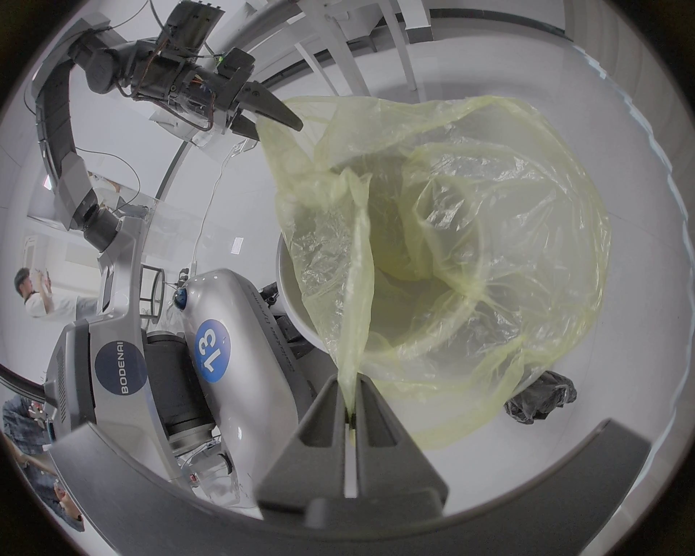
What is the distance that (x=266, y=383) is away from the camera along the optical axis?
0.218 m

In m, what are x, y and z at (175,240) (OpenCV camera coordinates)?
(-1.302, -0.282, 1.101)

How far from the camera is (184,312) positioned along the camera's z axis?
0.283m

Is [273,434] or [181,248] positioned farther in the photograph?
[181,248]

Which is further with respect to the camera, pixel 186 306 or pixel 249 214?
pixel 249 214

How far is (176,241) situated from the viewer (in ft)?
3.564

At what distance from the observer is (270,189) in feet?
2.178

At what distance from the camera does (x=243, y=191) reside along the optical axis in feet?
2.486

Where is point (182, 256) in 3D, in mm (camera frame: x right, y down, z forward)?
(-1060, -141, 964)

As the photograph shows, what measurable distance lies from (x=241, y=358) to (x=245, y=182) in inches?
33.53

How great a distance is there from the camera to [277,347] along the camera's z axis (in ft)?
0.873

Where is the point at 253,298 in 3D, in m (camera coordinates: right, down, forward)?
(-0.160, 0.035, 0.303)

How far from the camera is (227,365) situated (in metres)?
0.226

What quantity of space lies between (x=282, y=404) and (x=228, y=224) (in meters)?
0.828

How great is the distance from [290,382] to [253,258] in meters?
0.506

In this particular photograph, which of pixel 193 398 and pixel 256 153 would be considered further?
pixel 256 153

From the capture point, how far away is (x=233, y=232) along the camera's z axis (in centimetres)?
72.5

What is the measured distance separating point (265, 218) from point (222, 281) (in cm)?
41.3

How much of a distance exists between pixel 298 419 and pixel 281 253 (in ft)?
0.734

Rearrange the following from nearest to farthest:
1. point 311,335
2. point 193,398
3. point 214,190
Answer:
point 311,335
point 193,398
point 214,190

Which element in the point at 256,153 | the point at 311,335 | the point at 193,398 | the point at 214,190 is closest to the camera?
the point at 311,335

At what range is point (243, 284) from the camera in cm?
31.0

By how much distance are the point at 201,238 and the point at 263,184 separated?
0.530 m
